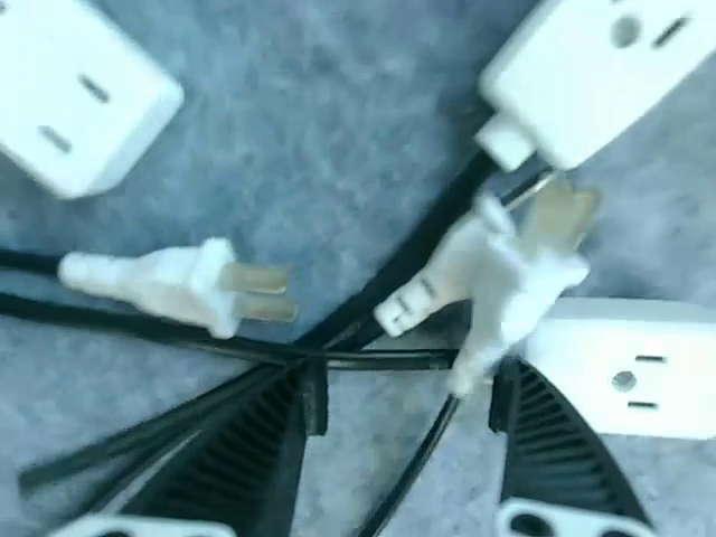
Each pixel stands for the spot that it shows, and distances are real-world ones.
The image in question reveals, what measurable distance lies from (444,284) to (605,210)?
0.04m

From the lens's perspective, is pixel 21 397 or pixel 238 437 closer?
pixel 238 437

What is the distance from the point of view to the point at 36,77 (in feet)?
0.29

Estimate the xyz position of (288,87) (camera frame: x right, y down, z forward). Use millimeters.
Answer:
(-18, -40, 110)

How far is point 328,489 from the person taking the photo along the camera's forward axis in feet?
0.46

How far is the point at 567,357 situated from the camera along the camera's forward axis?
11.2 centimetres

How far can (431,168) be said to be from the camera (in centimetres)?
11.8

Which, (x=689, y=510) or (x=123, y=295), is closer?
(x=123, y=295)

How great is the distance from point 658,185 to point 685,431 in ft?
0.19

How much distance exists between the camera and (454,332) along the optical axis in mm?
130

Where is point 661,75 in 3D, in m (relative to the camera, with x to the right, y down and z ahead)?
(0.053, -0.035, 0.093)

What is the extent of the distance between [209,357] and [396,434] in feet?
0.18

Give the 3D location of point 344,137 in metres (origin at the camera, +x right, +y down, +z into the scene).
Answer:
(-0.006, -0.030, 0.114)

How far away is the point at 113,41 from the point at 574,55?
0.08m

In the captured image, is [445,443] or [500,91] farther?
[445,443]

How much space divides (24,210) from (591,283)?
5.36 inches

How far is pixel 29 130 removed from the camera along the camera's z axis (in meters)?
0.09

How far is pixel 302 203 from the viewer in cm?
11.8

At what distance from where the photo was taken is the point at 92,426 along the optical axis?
0.431 feet

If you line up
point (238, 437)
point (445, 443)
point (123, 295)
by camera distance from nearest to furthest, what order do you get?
1. point (238, 437)
2. point (123, 295)
3. point (445, 443)

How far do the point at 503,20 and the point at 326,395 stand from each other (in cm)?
9.4

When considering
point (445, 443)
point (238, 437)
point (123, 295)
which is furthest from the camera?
point (445, 443)

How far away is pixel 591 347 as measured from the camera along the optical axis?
11.2 cm
